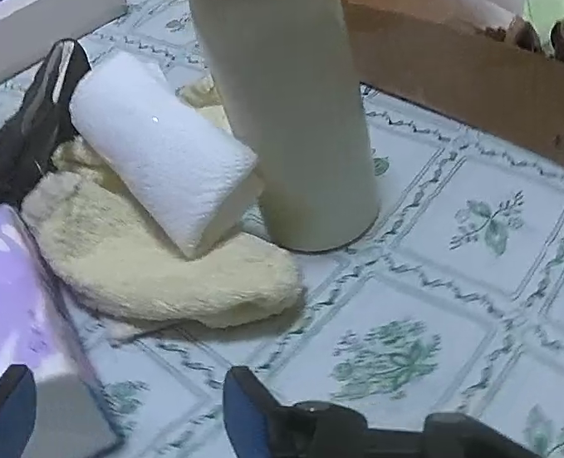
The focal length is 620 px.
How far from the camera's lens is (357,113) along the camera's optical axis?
0.297 metres

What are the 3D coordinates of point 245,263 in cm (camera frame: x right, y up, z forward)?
(-1.7, -1.6, 28.8)

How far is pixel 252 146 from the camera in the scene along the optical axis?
290mm

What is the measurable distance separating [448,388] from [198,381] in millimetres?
113

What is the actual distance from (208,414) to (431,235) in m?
0.144

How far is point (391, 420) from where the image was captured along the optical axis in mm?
247

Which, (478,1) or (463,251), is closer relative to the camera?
(463,251)

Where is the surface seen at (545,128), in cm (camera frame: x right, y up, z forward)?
(15.2, 5.5, 32.6)

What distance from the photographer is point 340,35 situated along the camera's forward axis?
0.879ft

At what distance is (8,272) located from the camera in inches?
10.25

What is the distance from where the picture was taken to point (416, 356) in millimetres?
268

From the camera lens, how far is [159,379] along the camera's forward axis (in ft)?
0.928

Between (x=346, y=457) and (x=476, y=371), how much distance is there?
18.8cm

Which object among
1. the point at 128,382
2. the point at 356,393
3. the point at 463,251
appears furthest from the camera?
the point at 463,251

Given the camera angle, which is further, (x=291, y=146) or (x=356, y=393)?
(x=291, y=146)

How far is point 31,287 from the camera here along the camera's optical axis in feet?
0.832

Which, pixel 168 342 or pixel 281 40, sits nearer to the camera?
pixel 281 40

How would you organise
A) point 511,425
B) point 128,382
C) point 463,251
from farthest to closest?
point 463,251 > point 128,382 > point 511,425

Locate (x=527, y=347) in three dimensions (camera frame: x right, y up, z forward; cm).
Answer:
(11.2, -5.1, 25.8)

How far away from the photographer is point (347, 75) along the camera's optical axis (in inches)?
11.02

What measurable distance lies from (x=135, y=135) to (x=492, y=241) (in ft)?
0.623

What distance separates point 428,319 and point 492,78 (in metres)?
0.146

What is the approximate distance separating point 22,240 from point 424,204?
212mm
